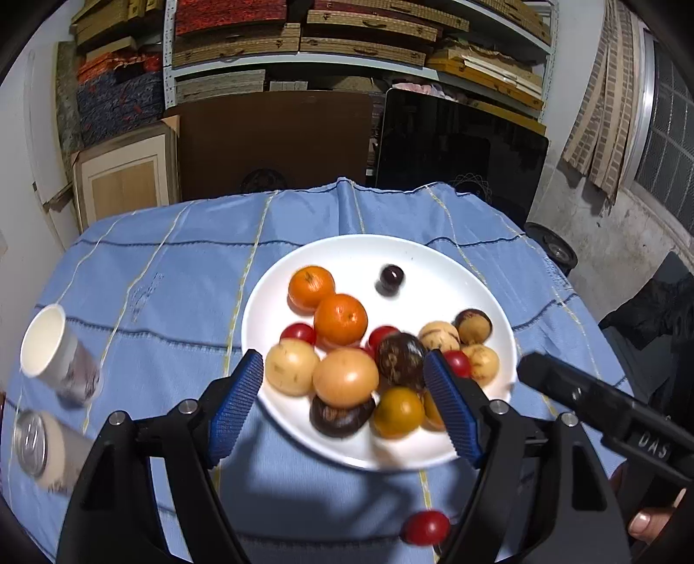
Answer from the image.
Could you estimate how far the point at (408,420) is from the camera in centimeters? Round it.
17 centimeters.
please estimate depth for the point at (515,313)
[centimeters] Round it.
29 centimeters.
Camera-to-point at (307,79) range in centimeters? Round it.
89 centimeters.
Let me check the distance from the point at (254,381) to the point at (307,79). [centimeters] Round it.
122 centimeters.
